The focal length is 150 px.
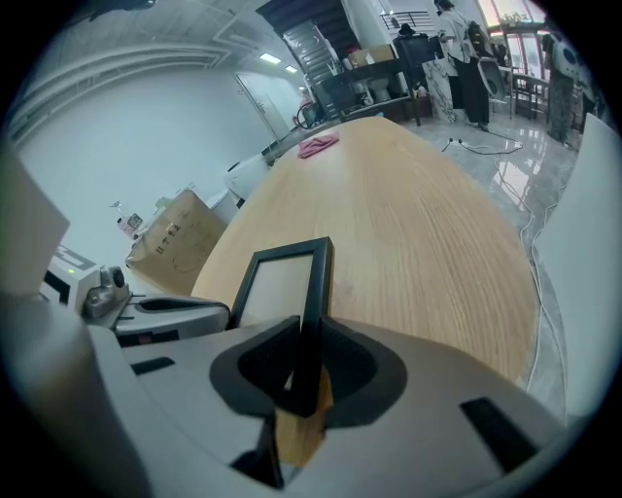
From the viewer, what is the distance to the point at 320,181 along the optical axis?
0.277 meters

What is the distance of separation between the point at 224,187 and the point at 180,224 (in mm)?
1395

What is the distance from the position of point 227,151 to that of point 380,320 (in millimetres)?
2685

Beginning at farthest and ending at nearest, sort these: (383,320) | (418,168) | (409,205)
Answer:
(418,168) → (409,205) → (383,320)

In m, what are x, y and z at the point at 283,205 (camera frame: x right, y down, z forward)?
(-0.050, -0.088, 0.283)

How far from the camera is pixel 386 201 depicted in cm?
16.3

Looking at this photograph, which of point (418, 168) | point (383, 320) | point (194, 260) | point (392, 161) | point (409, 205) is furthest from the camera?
point (194, 260)

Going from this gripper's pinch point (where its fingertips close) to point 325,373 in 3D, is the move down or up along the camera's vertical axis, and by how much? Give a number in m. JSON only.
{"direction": "down", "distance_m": 0.042}

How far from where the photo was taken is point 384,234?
0.137m

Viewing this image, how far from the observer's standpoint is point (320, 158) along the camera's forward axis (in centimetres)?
37.1

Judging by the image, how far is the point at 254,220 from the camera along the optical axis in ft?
1.004

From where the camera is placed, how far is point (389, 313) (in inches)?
3.74

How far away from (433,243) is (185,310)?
23.0 centimetres

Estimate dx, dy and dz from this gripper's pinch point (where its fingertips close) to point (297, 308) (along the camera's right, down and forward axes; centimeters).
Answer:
(-0.2, -0.3, 1.5)

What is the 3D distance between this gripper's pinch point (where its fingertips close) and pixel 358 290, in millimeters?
53

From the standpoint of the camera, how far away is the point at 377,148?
26.3 cm

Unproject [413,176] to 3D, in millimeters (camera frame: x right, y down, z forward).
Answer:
(144, -101, 165)

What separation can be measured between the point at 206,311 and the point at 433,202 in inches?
10.07

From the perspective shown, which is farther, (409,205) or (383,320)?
(409,205)

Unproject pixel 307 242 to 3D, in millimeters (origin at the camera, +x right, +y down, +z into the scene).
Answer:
(-1, -8, 150)

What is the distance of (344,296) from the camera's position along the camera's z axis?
12.0 cm

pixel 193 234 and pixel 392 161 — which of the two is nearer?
pixel 392 161

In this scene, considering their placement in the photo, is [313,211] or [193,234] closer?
[313,211]

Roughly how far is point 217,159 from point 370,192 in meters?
2.362

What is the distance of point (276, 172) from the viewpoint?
482 millimetres

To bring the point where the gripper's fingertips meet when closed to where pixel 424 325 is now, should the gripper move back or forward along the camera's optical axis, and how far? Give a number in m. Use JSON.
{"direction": "back", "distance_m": 0.028}

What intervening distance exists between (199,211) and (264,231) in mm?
807
